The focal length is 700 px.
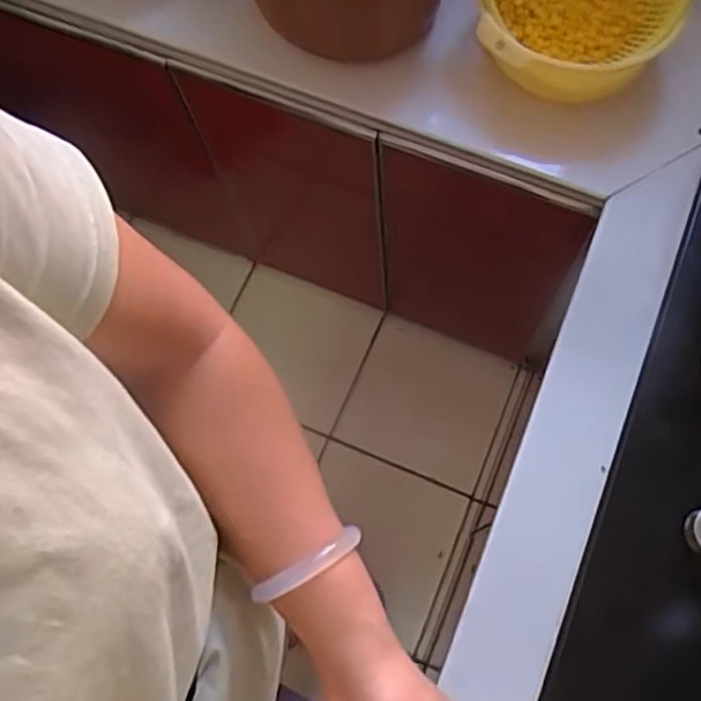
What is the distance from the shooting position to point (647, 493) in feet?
2.38

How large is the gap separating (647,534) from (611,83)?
470 millimetres

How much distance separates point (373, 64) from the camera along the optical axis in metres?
0.77

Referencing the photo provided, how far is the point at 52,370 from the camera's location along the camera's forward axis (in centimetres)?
27.2

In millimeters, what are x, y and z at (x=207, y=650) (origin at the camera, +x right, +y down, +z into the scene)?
(-79, 169, 415)

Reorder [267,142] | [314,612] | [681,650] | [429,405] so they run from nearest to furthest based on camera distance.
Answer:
[314,612] → [681,650] → [429,405] → [267,142]

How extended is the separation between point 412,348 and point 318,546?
108.3 centimetres

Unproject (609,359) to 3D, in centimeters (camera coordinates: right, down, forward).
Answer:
(29.3, 1.0, 76.8)

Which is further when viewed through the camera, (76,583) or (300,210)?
(300,210)

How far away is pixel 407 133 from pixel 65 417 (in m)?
0.61

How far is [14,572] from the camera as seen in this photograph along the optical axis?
244mm

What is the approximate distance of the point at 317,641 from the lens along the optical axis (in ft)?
1.34

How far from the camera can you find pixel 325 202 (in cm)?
177.1

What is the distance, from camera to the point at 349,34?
0.76m

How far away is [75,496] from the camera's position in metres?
0.27

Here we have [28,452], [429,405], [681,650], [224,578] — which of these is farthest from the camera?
[429,405]

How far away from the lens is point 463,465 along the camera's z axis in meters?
1.38

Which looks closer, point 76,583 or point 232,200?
point 76,583

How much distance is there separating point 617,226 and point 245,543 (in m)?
0.52

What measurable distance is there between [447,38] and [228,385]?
1.651 feet

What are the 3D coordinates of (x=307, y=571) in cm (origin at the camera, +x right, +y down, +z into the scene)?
(-2.3, 12.3, 40.4)

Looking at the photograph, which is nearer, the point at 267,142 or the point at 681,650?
the point at 681,650

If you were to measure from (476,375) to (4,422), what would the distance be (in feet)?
4.11
